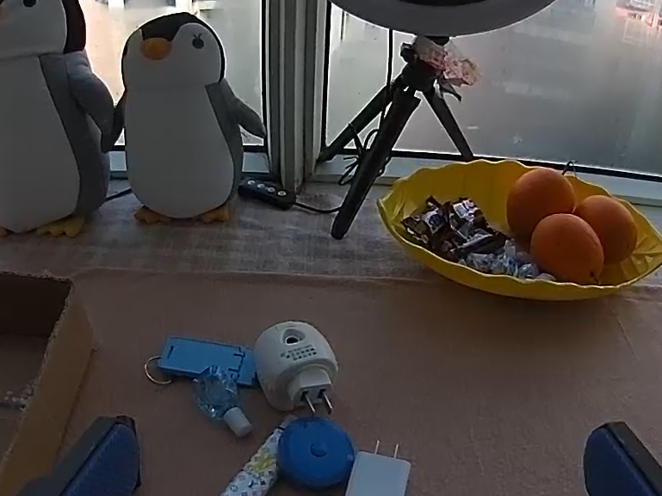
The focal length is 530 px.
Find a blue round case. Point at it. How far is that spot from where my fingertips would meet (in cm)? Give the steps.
Where the fingertips would meet: at (363, 415), depth ~ 12.9 cm
Blue round case: at (318, 449), depth ~ 31.8 cm
Ahead = object depth - fingertip depth = 31.8 - 12.9 = 18.9 cm
Right of the fingertips ~ -2.6 cm
Down from the fingertips ~ 7.6 cm
Distance = sqrt(ahead**2 + right**2 + down**2) = sqrt(18.9**2 + (-2.6)**2 + 7.6**2) = 20.5 cm
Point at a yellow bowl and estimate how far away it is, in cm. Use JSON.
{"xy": [641, 271], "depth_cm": 47.7}
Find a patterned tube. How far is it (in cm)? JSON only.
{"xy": [254, 479], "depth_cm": 30.7}
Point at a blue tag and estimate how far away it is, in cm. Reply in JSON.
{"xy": [207, 358], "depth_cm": 38.4}
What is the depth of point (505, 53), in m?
0.559
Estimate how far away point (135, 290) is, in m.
0.449
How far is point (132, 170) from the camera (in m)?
0.506
